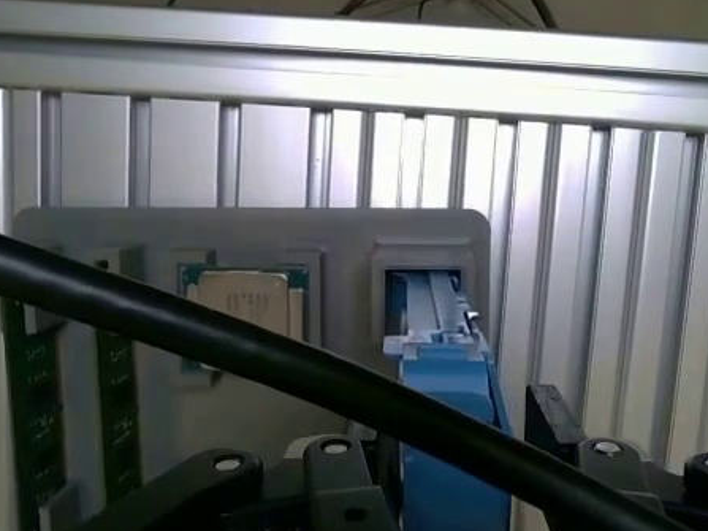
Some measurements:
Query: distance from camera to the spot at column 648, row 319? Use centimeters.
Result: 26.5
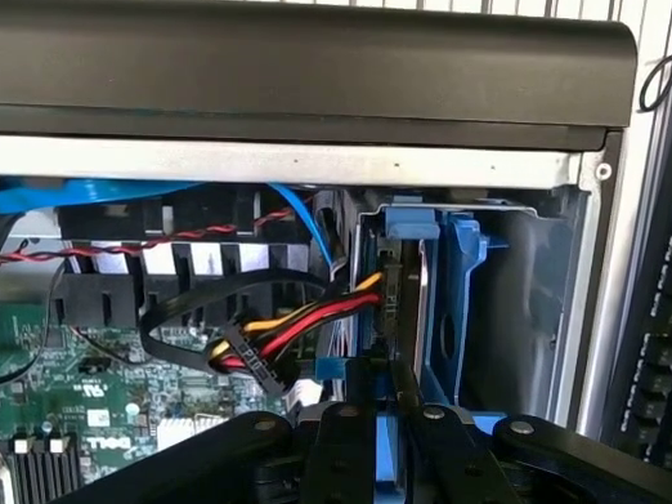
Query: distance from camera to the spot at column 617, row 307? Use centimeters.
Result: 35.5
